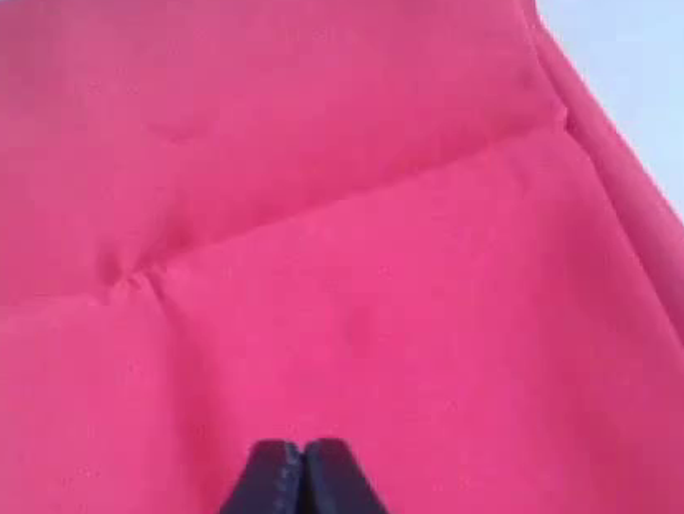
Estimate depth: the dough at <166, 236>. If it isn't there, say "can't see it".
can't see it

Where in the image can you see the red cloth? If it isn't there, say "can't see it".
<268, 290>

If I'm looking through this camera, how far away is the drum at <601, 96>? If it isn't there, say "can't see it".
can't see it

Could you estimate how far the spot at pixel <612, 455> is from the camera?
323 mm

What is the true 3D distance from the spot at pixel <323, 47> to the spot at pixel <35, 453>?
220 mm

